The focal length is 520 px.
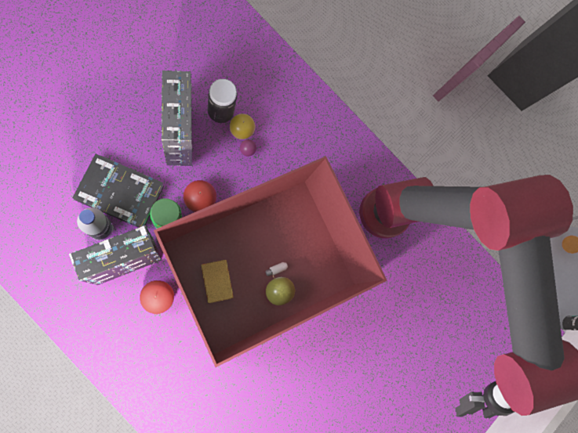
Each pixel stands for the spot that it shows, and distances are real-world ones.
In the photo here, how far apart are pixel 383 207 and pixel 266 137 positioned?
1.190 feet

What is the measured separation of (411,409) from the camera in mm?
1305

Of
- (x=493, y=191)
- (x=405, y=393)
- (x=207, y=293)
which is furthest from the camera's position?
(x=405, y=393)

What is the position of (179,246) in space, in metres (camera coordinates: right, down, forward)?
(-0.265, 0.072, 1.272)

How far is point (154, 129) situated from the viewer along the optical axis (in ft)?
4.307

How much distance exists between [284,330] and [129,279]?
0.417 m

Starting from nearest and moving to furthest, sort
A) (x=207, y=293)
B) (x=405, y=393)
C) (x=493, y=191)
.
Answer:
(x=493, y=191) < (x=207, y=293) < (x=405, y=393)

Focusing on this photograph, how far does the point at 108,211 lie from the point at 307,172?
476 mm

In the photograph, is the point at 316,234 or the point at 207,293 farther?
the point at 316,234

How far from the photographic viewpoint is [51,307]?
1201 mm

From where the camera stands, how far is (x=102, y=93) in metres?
1.305

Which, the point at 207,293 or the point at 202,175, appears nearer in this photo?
the point at 207,293

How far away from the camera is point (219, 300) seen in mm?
1231

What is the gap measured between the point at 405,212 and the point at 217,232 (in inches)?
17.99

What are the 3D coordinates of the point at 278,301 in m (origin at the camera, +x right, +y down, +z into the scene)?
(-0.024, 0.199, 1.232)

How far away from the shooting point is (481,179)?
90.12 inches

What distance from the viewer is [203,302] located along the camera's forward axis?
1259mm

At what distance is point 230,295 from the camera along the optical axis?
4.058 ft

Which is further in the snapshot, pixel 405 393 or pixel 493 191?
pixel 405 393

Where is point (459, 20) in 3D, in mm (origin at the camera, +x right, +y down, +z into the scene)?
(782, -901, 2409)

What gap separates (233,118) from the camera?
1307 mm

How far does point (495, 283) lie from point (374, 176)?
16.86 inches

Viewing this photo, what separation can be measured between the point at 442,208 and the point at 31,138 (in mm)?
965
